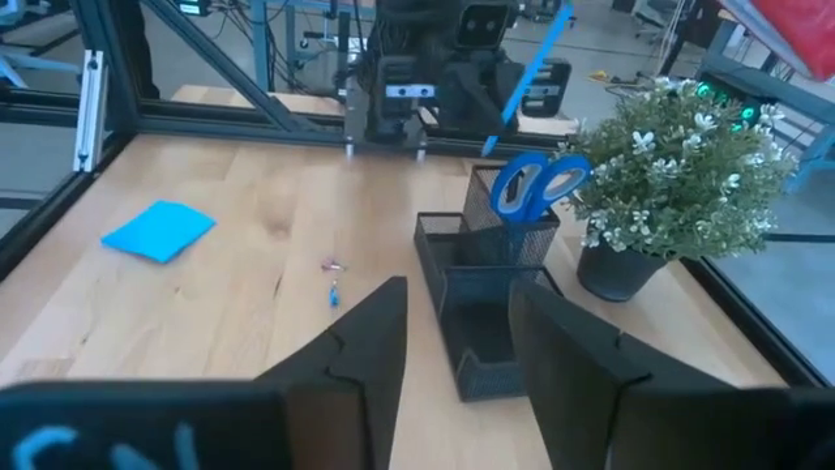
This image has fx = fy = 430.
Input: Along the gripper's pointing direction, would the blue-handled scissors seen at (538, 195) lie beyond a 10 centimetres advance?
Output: yes
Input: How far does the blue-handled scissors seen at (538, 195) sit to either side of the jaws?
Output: right: 8.8 centimetres
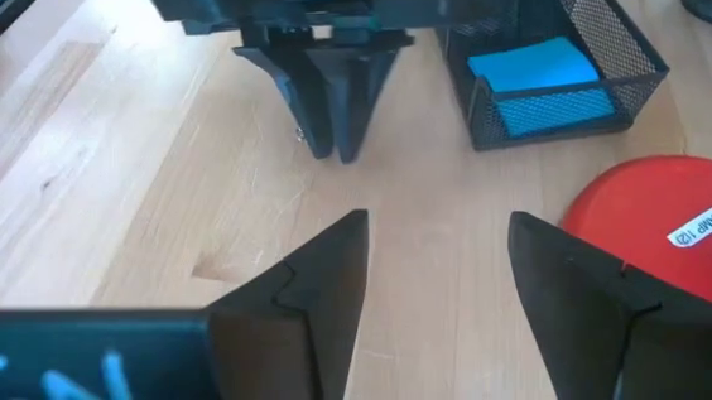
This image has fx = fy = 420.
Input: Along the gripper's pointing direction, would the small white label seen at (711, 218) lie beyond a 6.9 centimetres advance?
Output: yes
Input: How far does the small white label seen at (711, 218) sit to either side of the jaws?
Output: right: 14.5 centimetres
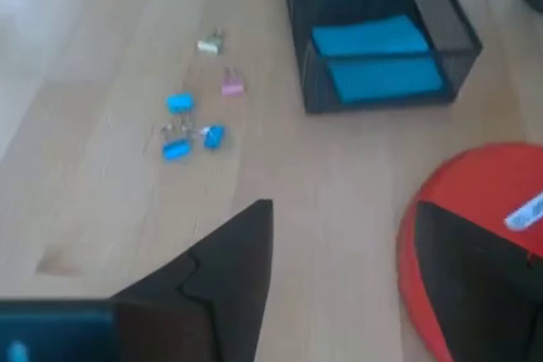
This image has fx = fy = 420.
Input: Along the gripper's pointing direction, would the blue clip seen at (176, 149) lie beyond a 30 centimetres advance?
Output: no
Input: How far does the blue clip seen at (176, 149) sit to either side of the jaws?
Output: left: 8.6 centimetres
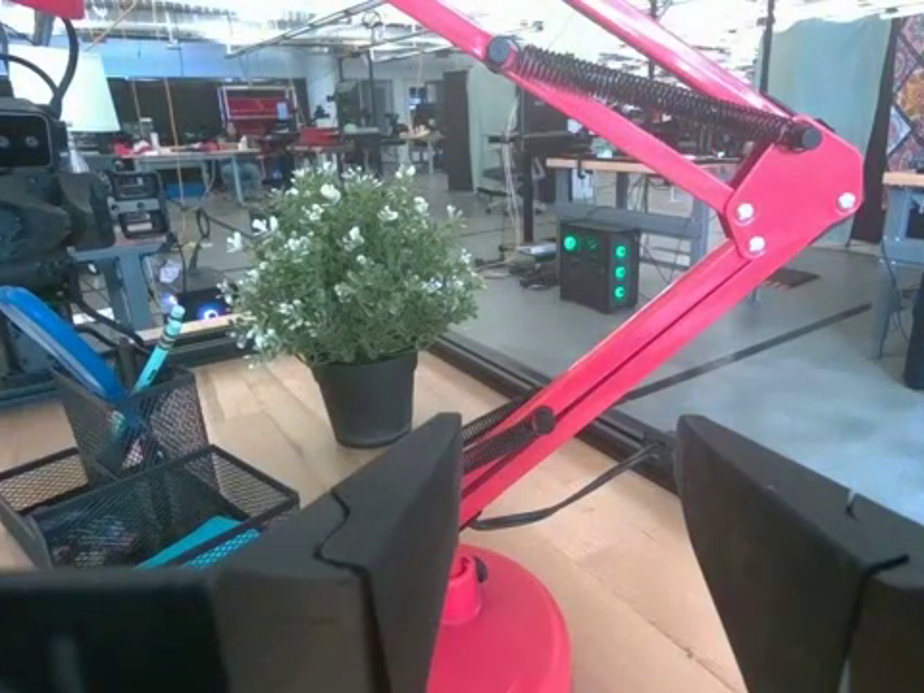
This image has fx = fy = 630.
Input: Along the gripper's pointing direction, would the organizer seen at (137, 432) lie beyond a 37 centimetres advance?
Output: no
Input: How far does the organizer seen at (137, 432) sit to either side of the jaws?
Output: left: 25.6 centimetres
